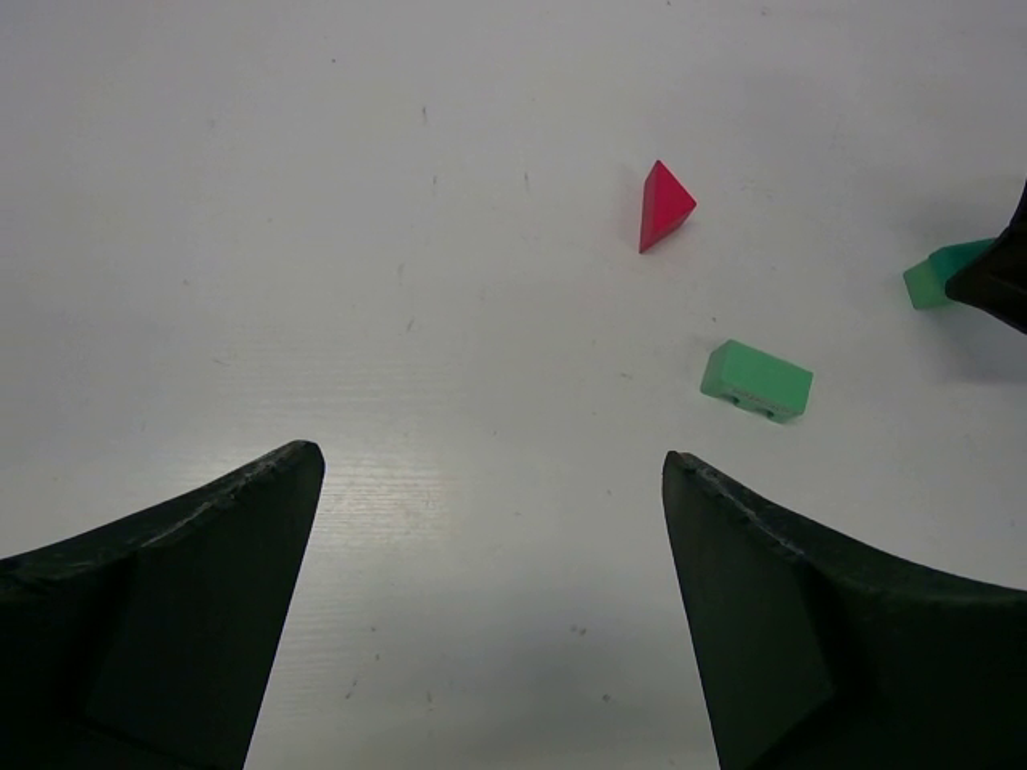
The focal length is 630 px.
Input: What horizontal direction, left or right, takes the long green block @ (x=925, y=279) to the notched green block @ (x=761, y=384) in this picture?
Output: left
Input: Does the notched green block @ (x=761, y=384) have a width below 0.064m?
Output: yep
